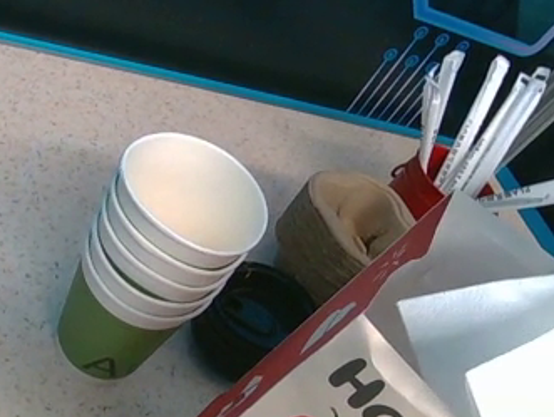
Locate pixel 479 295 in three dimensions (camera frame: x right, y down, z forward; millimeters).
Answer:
(60, 26, 204)

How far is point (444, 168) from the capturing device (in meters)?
0.686

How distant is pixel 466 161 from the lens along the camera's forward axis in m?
0.682

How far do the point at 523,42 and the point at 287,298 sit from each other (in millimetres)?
585

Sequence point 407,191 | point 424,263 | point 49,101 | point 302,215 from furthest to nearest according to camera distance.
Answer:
point 407,191
point 49,101
point 302,215
point 424,263

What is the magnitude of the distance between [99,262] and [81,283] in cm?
3.6

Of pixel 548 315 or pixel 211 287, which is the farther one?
pixel 211 287

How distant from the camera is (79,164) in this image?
0.568 meters

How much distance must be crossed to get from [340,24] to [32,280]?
1.646ft

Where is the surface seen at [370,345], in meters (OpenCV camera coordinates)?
(0.028, 0.043, 0.206)

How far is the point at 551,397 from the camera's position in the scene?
0.199 m

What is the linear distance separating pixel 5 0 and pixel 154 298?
435 millimetres

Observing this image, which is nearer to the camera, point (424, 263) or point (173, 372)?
point (424, 263)

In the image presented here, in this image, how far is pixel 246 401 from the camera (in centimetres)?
26.4

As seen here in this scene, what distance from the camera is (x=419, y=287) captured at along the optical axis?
0.764ft

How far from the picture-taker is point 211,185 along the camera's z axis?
0.391 metres

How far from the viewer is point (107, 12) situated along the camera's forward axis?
2.241 feet

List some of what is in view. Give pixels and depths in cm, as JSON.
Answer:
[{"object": "black lid", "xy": [255, 324], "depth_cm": 49.6}]
